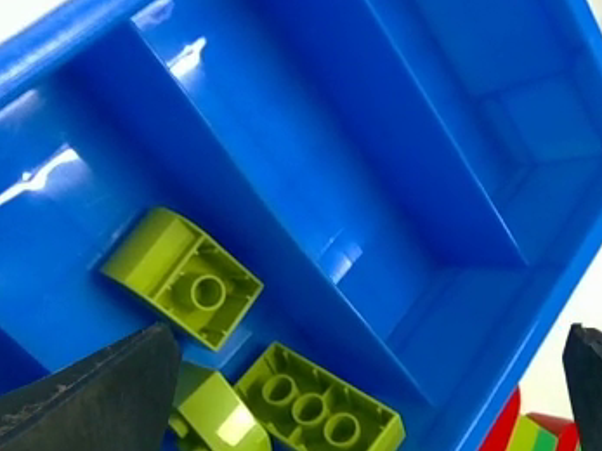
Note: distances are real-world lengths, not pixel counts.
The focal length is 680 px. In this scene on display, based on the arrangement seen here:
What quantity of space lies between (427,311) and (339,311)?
0.08m

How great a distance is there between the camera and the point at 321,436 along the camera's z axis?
0.26m

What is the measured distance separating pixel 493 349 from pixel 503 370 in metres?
0.01

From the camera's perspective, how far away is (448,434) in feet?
0.81

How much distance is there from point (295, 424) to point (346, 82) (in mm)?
143

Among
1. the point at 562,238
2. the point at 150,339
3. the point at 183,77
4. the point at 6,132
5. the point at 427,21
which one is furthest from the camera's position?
the point at 427,21

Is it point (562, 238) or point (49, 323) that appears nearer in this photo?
point (49, 323)

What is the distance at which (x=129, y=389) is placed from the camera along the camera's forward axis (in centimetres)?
13.0

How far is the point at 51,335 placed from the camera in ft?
0.81

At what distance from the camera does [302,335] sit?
11.33 inches

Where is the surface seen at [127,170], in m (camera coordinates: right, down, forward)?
(-0.063, -0.020, 0.262)

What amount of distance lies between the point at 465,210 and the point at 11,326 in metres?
0.18

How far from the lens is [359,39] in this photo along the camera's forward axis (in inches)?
10.59

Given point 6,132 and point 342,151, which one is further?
point 342,151

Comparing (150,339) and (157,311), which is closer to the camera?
(150,339)

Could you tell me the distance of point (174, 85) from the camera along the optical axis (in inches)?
8.43

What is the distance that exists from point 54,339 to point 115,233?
4.2 centimetres

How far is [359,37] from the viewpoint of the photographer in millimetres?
269

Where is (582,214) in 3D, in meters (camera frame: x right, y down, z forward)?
(0.131, -0.006, 0.304)

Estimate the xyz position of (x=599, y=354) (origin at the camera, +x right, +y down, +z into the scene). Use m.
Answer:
(0.055, 0.024, 0.119)

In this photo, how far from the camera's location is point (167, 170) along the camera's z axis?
0.26m

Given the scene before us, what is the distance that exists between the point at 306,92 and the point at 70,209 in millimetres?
112

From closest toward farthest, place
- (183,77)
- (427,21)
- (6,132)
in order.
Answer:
1. (6,132)
2. (183,77)
3. (427,21)
